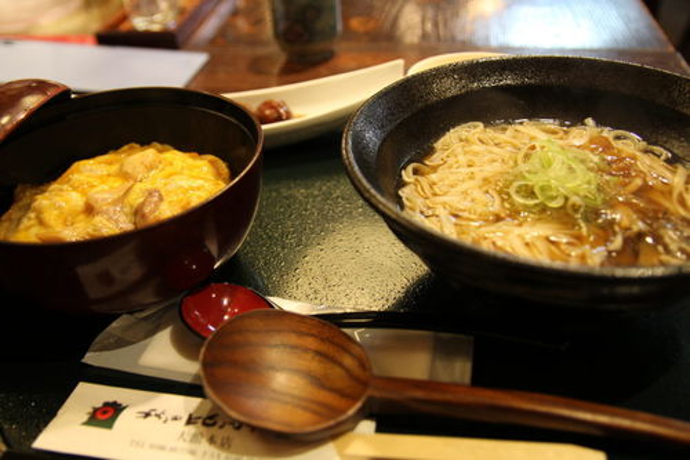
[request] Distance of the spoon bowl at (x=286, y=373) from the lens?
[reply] 25.0 cm.
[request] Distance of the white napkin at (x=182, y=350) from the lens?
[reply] 27.8 cm.
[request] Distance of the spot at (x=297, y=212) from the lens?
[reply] 36.4 cm.
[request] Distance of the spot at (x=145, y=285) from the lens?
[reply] 27.2 cm.
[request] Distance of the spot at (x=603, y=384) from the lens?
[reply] 26.1 cm.
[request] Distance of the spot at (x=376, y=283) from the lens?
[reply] 31.2 cm.
